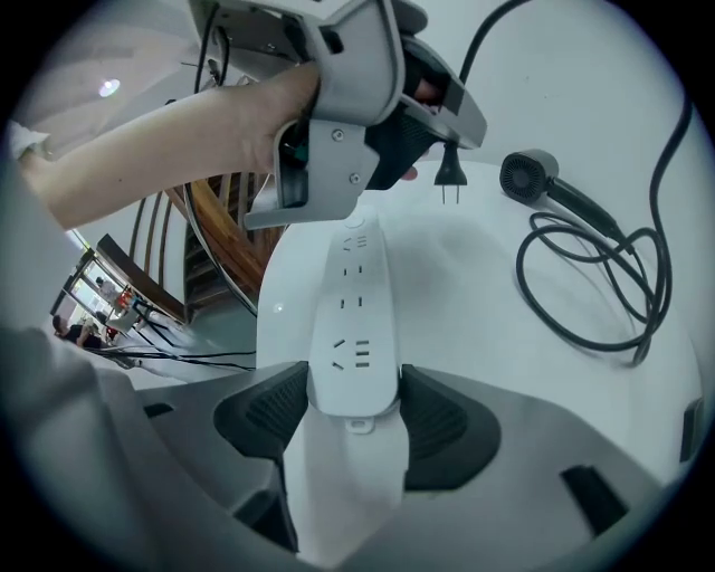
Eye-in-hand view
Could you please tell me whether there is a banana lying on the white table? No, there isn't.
Depth-wise, the spot at 467,353 or the spot at 408,220: which comes first? The spot at 467,353
What's the 3D distance the white power strip at pixel 355,325 to the spot at 333,432? 76 millimeters
What depth does the camera see the white power strip at pixel 355,325 at? 103 millimeters
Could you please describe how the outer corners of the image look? Dark and rounded off
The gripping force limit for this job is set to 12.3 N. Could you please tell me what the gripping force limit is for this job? The gripping force limit is 12.3 N.
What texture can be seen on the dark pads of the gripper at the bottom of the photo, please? Fine ridges
